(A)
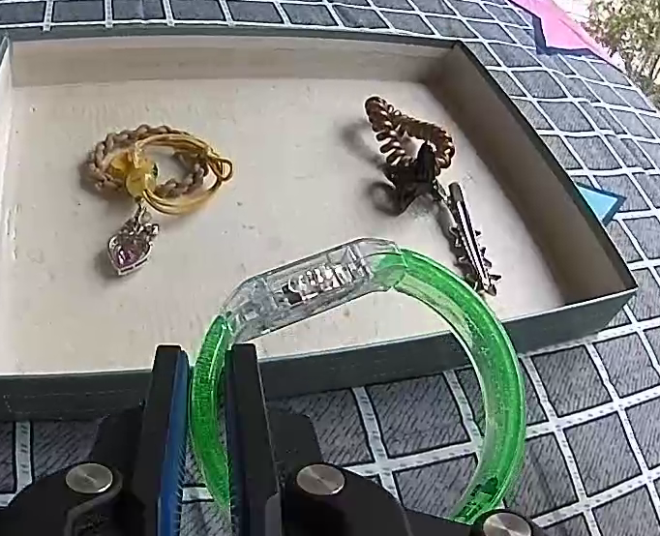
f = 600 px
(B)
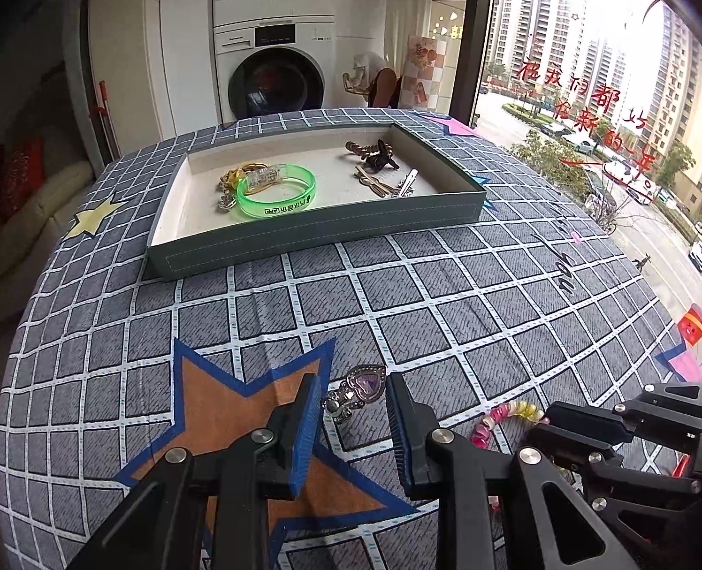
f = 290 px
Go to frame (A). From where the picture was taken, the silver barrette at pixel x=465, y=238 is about 29.2 centimeters away.
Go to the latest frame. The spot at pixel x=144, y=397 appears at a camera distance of 13.4 centimeters.
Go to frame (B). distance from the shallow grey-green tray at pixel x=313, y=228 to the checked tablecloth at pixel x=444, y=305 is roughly 10.9 centimeters
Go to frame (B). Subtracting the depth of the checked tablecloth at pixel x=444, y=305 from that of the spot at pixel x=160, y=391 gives -5.3 centimeters.
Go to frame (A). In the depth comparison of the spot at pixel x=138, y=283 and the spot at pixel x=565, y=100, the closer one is the spot at pixel x=138, y=283.
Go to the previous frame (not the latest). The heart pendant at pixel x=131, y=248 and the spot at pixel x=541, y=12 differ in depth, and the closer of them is the heart pendant at pixel x=131, y=248.
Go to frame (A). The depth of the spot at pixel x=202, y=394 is 12.2 centimeters.
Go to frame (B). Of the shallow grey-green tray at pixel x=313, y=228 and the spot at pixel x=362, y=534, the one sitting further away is the shallow grey-green tray at pixel x=313, y=228.
